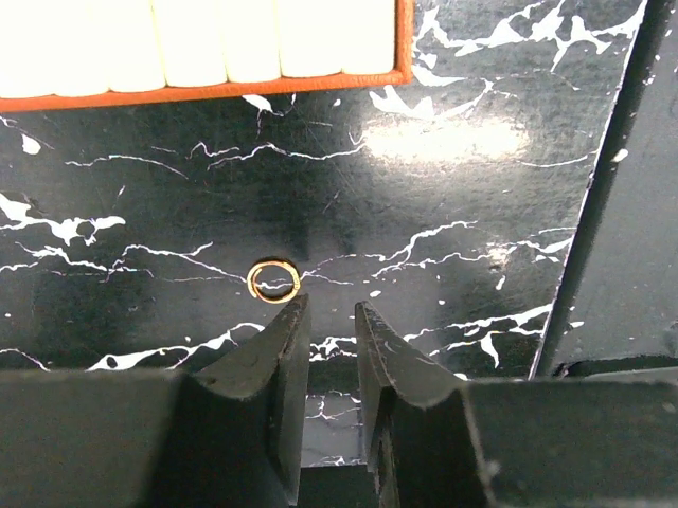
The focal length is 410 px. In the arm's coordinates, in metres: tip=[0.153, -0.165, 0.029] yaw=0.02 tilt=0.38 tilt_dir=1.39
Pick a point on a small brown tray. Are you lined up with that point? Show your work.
Small brown tray: pixel (400, 74)
Spot straight below the gripper: (331, 278)
Gap right in the image ≈ 0.018 m
Gap up in the image ≈ 0.080 m
Image right, in the arm's axes = (cos(yaw), sin(yaw)) = (cos(0.02), sin(0.02)) = (1.000, 0.020)
Image up, in the arm's axes = (-sin(yaw), cos(yaw)) = (-0.020, 1.000)
Move = gap right · image right + gap up · image up = 0.018 · (1.000, 0.020) + 0.080 · (-0.020, 1.000) = (0.016, 0.080) m
Target = tip + move = (0.153, -0.165) + (0.016, 0.080) = (0.169, -0.085) m
Length of the move = √(0.016² + 0.080²) = 0.082 m
Lined up (within 0.02 m)? 0.082 ≥ 0.02, so no
